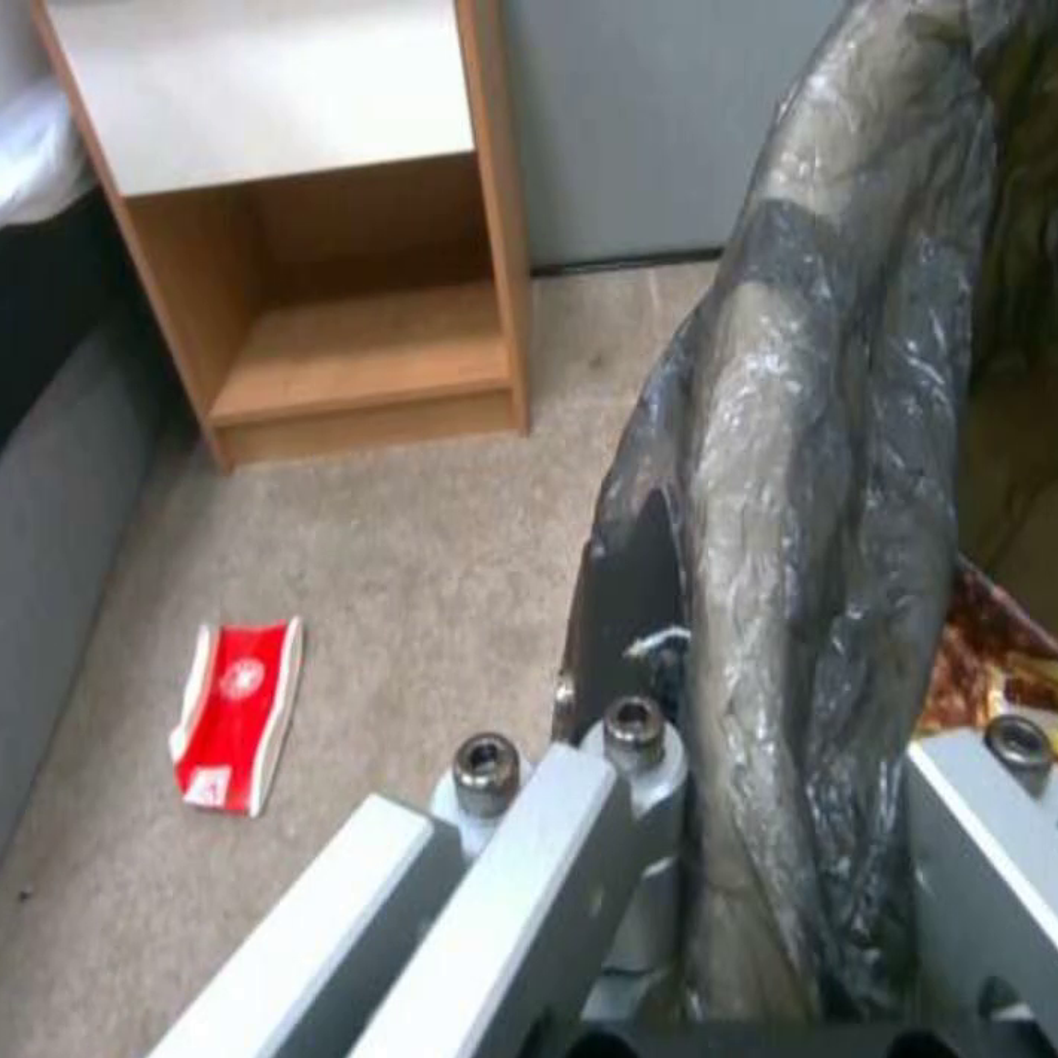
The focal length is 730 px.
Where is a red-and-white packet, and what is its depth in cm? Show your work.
Pixel: (235, 715)
Edges: (183, 694), (287, 723)
Size in pixels = sqrt((287 - 183)**2 + (723 - 694)**2) = 108 px
Physical size ~ 10.5 cm
Distance from the camera = focal length * physical size / size in pixels = 730 * 10.5 / 108 = 71.0 cm
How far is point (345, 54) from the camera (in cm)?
66.7
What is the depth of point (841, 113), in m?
0.129
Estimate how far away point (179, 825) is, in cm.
63.0
